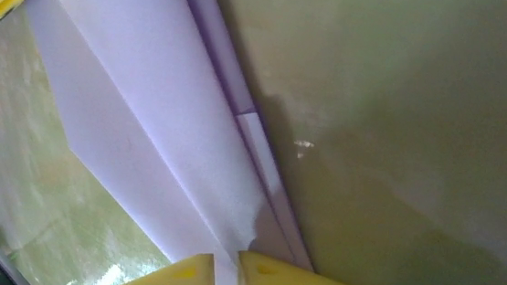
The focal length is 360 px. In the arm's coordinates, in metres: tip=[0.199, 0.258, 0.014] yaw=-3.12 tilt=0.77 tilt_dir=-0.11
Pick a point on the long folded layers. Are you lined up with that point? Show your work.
Long folded layers: at (153, 110)
Spot straight below the gripper: (236, 261)
Error right in the image ≈ -0.027 m
Error up in the image ≈ 0.038 m
Image right, in the arm's axes = (cos(yaw), sin(yaw)) = (cos(-3.12), sin(-3.12)) = (-1.000, -0.022)
Image up, in the arm's axes = (-sin(yaw), cos(yaw)) = (0.022, -1.000)
Move = error right × image right + error up × image up = -0.027 × (-1.000, -0.022) + 0.038 × (0.022, -1.000) = (0.028, -0.037) m
Goal = tip + move = (0.199, 0.258) + (0.028, -0.037) = (0.227, 0.221) m
Distance to move = √(0.028² + (-0.037)²) = 0.046 m
Lined up (within 0.02 m)? 0.046 ≥ 0.02, so no
